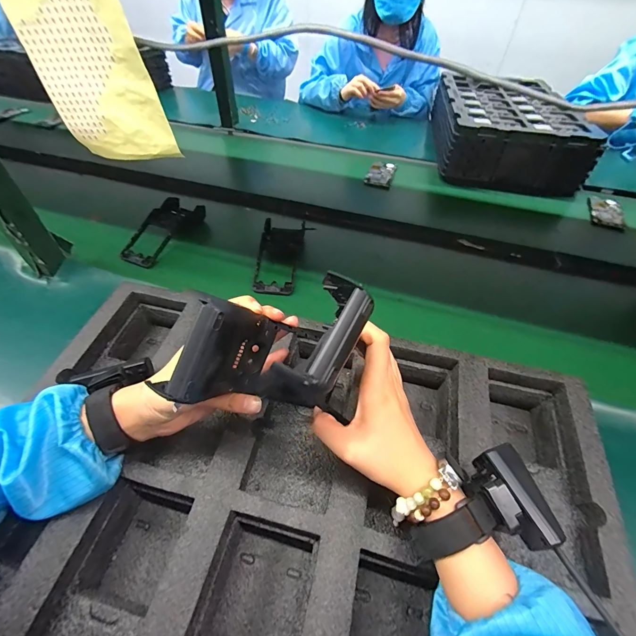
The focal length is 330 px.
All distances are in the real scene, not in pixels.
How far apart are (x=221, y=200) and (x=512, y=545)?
2.528ft

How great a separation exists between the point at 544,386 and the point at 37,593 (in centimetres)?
51.8

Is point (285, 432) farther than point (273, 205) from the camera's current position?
No

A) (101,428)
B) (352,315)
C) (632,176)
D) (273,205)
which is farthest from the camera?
(632,176)

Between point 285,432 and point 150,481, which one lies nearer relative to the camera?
point 150,481

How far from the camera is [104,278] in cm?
57.2

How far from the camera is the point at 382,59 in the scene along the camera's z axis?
3.781ft

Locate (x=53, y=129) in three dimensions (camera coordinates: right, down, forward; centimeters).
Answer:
(-79.0, -56.2, 98.2)

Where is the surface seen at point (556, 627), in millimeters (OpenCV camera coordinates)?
(144, 187, 205)

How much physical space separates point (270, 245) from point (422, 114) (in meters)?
0.895

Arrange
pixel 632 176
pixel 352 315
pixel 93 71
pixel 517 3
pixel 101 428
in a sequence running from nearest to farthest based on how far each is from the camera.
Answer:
pixel 352 315 < pixel 101 428 < pixel 93 71 < pixel 632 176 < pixel 517 3

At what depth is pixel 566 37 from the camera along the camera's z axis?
1.621 metres

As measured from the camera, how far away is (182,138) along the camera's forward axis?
3.063ft

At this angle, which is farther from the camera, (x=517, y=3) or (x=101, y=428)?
(x=517, y=3)

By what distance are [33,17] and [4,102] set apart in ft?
4.246

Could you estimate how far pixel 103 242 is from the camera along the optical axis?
25.53 inches

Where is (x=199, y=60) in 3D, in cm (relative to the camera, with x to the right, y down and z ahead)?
(-52.3, -113.7, 145.0)

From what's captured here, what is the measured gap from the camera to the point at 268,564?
0.329 metres

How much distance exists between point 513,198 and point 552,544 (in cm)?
81.0

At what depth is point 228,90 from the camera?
89.3 centimetres

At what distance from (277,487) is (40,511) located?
0.200 m

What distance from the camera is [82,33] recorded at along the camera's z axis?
0.979 feet

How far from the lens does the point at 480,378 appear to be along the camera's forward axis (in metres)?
0.381
